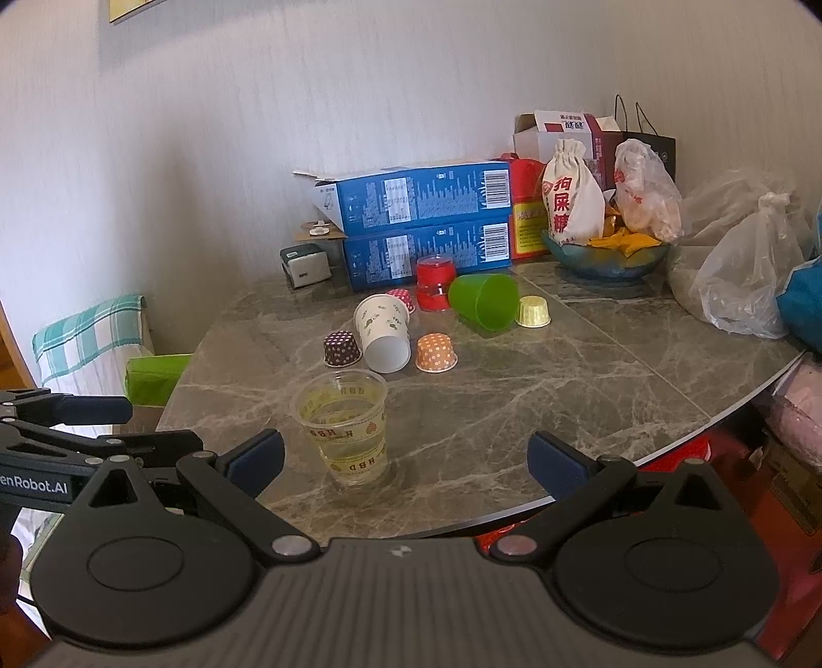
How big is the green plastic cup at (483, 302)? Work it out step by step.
Real size ~ 9.4 cm
Edge pixels: (449, 302), (518, 302)
Apparent size = 518 - 449 = 69 px
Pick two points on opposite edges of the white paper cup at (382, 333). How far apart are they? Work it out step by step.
Real size ~ 5.6 cm
Edge pixels: (359, 335), (408, 332)
Apparent size = sqrt((408 - 359)**2 + (335 - 332)**2) = 49 px
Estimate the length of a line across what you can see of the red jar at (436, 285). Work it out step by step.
Real size ~ 8.4 cm
Edge pixels: (436, 255), (436, 310)
Apparent size = 310 - 255 = 55 px
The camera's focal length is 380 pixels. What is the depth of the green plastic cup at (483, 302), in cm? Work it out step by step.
Depth = focal length * real size / apparent size = 380 * 9.4 / 69 = 51.8 cm
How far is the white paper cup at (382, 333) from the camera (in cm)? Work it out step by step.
Depth = focal length * real size / apparent size = 380 * 5.6 / 49 = 43.4 cm
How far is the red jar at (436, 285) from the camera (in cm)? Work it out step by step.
Depth = focal length * real size / apparent size = 380 * 8.4 / 55 = 58.0 cm
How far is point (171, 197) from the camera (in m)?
0.756
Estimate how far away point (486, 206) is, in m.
0.657
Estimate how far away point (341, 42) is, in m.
0.678
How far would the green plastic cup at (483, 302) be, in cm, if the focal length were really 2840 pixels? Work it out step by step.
Depth = focal length * real size / apparent size = 2840 * 9.4 / 69 = 386.9 cm
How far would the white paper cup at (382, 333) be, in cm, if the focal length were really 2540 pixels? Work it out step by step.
Depth = focal length * real size / apparent size = 2540 * 5.6 / 49 = 290.3 cm
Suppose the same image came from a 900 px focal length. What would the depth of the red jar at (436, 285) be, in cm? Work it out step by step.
Depth = focal length * real size / apparent size = 900 * 8.4 / 55 = 137.5 cm
